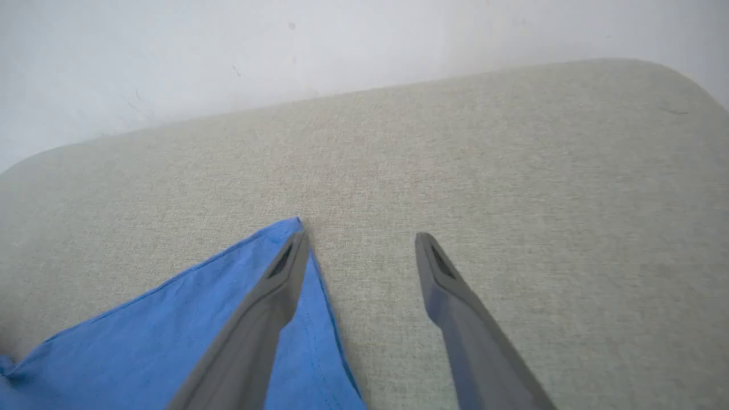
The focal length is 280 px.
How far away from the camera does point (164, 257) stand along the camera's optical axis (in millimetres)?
232

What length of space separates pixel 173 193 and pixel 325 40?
0.31 metres

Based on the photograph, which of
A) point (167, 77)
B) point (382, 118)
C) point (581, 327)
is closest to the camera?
point (581, 327)

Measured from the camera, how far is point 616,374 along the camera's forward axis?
0.13 m

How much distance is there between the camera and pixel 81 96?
0.55 meters

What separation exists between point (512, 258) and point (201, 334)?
0.671 ft

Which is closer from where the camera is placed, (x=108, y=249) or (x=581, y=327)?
(x=581, y=327)

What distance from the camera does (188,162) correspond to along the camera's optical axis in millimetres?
313

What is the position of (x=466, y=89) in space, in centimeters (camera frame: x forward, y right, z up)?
(29.9, 11.0, 12.2)

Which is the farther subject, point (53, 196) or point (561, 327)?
point (53, 196)

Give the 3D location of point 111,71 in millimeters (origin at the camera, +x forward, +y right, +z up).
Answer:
(502, -470, 247)

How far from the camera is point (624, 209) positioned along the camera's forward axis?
18.0cm

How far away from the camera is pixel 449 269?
0.295ft

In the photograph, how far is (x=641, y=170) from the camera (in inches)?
7.73

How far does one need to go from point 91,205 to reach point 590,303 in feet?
1.50

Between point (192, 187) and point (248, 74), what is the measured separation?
29.4 cm

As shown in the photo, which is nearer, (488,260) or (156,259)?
(488,260)

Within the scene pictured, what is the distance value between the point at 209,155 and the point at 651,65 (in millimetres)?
501

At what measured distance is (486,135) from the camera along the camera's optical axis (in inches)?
9.66

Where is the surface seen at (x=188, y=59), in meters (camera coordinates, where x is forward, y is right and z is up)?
(0.473, -0.300, 0.249)

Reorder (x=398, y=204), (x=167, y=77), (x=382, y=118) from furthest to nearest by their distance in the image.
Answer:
1. (x=167, y=77)
2. (x=382, y=118)
3. (x=398, y=204)

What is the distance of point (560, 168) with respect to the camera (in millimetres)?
209
